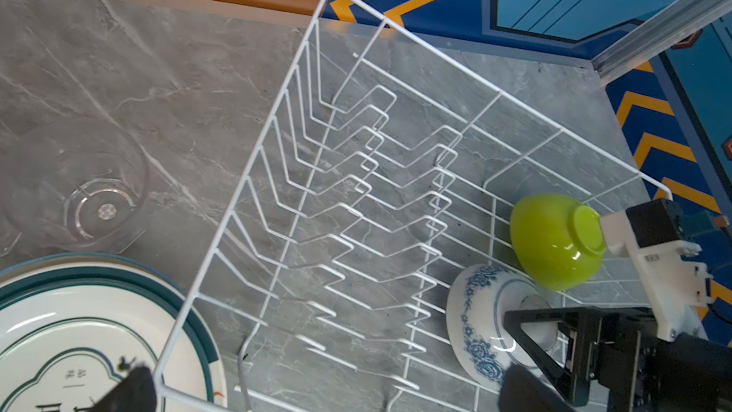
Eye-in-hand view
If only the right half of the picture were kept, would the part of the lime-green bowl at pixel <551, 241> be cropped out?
No.
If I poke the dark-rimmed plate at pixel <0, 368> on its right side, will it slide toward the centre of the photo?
No.
